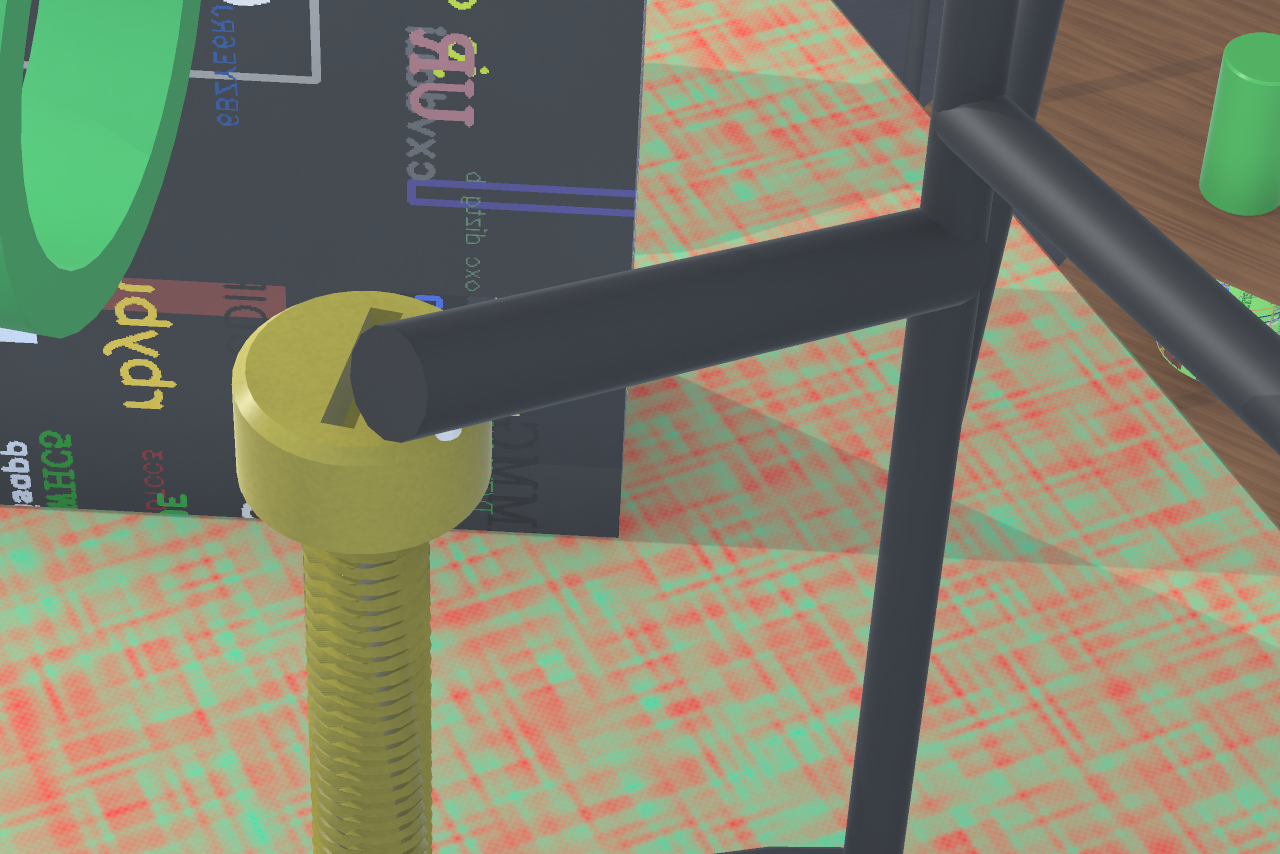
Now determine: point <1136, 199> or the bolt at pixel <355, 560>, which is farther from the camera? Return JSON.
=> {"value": "point <1136, 199>"}
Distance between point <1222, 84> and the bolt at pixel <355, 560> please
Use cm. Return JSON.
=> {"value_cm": 130.6}
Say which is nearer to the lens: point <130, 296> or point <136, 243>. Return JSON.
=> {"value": "point <136, 243>"}
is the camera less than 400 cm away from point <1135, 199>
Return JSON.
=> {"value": true}
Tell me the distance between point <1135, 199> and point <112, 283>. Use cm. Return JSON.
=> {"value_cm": 120.7}
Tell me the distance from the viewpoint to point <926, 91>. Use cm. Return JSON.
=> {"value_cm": 219.8}
